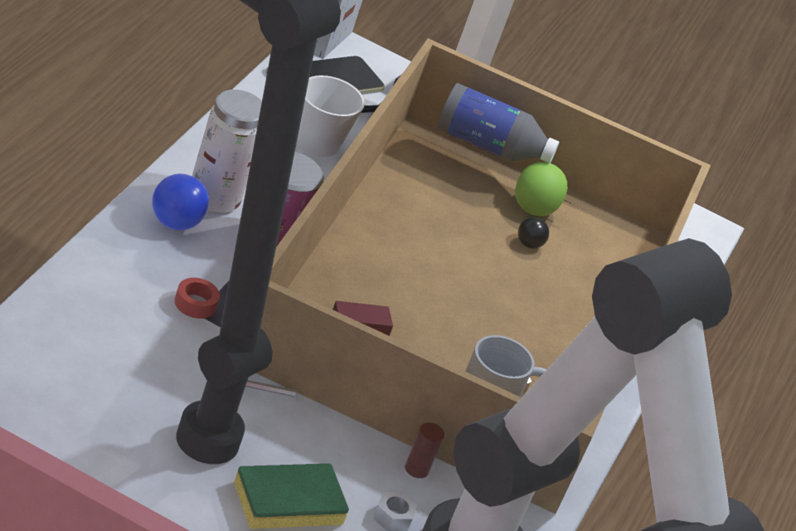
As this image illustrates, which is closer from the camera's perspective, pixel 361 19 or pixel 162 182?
pixel 162 182

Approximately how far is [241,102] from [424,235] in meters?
0.30

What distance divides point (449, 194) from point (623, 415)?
0.40 m

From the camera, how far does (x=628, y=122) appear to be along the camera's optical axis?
13.735 ft

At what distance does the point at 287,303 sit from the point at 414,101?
0.60 meters

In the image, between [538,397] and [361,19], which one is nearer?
[538,397]

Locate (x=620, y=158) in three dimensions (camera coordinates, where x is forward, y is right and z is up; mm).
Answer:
(2765, 288, 138)

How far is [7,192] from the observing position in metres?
3.48

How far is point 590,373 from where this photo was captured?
2.00 m

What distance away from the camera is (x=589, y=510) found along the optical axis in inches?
129.78

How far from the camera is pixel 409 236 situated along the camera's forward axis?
103.89 inches

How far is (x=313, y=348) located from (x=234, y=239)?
0.886ft

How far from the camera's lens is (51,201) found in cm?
349.7

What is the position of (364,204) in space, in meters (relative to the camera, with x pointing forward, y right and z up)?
(2.662, -0.042, 0.076)

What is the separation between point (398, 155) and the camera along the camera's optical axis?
9.068ft

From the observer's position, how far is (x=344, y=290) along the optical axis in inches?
99.24

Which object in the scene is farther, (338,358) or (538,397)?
(338,358)
